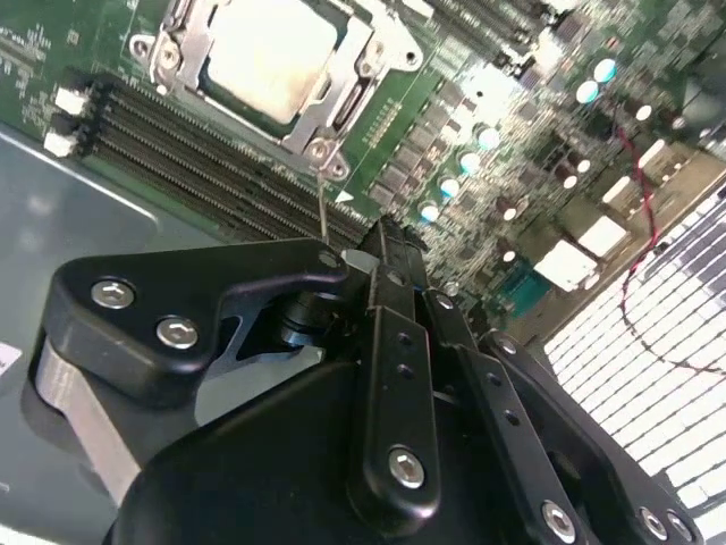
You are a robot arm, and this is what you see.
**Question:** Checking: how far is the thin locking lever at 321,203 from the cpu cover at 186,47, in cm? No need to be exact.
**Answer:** 8 centimeters

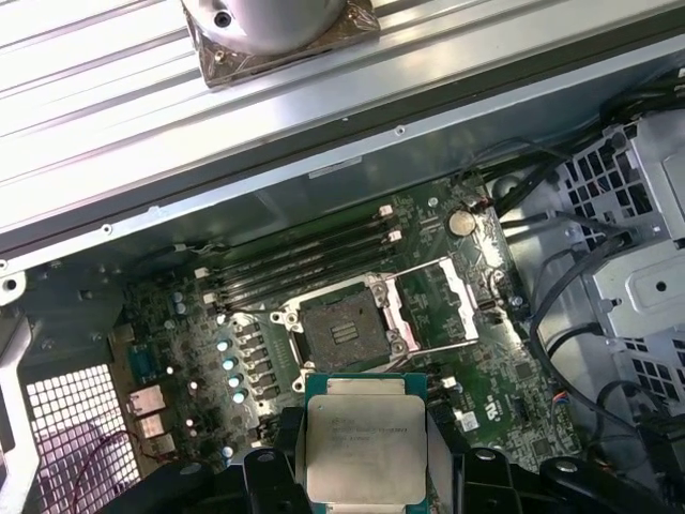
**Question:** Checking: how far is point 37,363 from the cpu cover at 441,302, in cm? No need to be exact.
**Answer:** 26 centimeters

